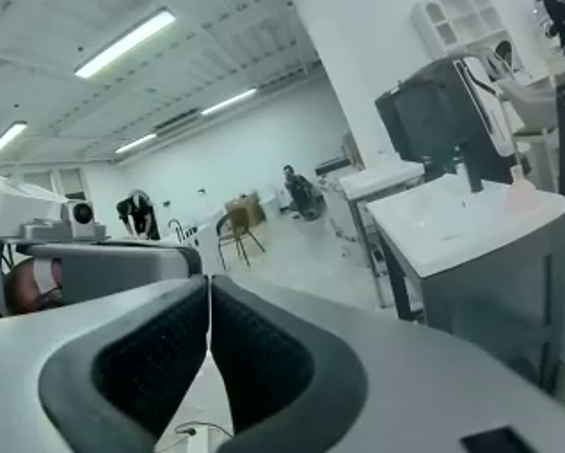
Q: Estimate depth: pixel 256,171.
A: 480.7 cm
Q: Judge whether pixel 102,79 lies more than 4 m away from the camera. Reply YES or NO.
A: NO
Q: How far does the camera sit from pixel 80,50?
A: 174.2 cm
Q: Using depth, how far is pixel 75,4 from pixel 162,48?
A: 135.9 cm
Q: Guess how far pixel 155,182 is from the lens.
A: 480.7 cm
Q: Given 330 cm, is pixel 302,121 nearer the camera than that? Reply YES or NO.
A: NO
